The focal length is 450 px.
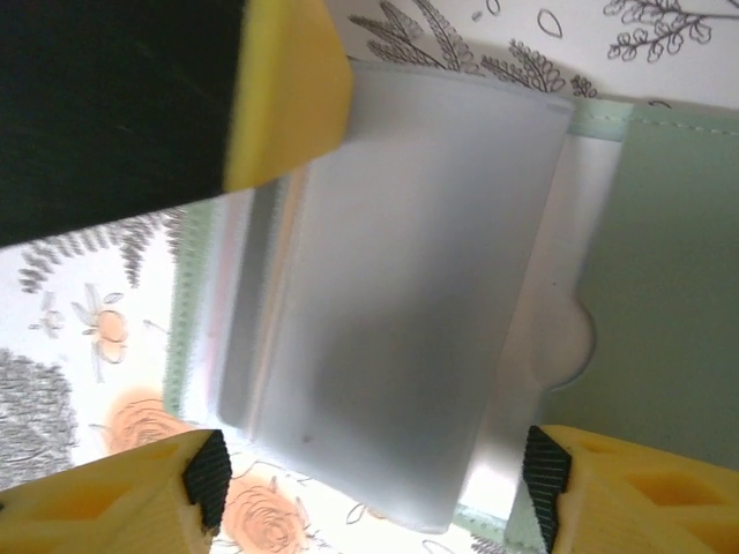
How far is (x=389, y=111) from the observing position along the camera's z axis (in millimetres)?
105

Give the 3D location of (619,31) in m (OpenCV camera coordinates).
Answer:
(0.052, -0.051, 0.093)

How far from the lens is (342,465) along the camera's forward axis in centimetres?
12.0

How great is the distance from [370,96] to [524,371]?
0.246 feet

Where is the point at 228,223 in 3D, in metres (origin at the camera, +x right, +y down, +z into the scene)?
(-0.040, -0.015, 0.123)

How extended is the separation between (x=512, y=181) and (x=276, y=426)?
89mm

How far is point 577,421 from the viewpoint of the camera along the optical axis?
0.104 metres

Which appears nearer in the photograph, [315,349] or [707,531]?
[707,531]

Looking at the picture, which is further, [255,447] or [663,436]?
[255,447]

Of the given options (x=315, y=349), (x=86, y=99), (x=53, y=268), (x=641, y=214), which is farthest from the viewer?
(x=53, y=268)

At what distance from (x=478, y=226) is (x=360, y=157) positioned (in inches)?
1.28

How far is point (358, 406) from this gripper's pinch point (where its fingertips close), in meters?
0.023

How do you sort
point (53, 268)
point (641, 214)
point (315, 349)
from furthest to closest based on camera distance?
point (53, 268)
point (315, 349)
point (641, 214)

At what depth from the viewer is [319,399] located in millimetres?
119

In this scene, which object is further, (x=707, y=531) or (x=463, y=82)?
(x=463, y=82)

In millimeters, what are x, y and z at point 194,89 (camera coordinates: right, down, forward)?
(-21, -22, 53)

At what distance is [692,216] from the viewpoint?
0.094 m

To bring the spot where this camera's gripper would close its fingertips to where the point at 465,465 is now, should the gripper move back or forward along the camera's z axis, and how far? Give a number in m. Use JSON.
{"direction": "forward", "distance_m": 0.021}

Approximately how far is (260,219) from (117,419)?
3.43 inches

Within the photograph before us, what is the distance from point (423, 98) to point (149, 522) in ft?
0.311

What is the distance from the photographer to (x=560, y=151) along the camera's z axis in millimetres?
98

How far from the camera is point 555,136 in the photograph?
0.322ft

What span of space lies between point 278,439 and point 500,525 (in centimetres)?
6.3

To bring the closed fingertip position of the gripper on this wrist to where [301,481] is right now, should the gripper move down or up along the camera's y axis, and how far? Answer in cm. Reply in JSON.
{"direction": "down", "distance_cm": 2.4}

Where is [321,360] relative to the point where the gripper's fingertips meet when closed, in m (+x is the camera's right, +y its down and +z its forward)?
(-0.015, -0.014, 0.025)

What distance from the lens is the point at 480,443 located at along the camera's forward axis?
11.4cm

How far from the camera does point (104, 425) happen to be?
14.9 cm
